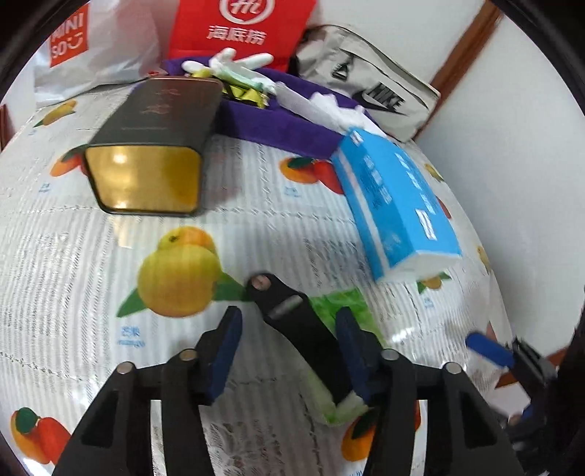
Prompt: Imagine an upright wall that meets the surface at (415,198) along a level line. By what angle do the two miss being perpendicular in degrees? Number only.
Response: 5

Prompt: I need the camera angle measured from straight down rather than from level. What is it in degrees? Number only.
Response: 41

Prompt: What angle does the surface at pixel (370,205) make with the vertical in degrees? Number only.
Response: 4

